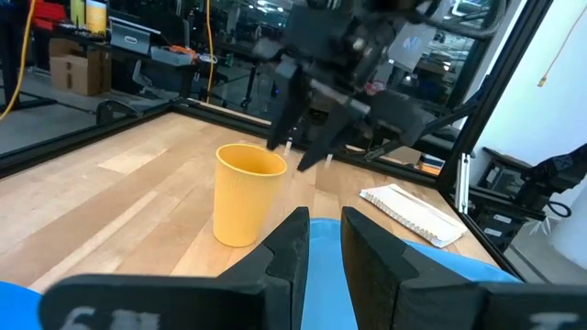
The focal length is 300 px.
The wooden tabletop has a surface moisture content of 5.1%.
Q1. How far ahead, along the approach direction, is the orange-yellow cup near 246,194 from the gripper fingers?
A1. Estimated 206 mm.

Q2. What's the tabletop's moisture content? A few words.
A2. 5.1% moisture content

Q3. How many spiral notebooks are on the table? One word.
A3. One

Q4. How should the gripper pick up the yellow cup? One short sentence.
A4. Grip it gently by its sides and keep it upright.

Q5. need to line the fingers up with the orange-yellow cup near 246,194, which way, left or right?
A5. The answer is left.

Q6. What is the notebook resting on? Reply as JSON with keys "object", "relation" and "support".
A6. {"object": "notebook", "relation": "on", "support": "wooden table"}

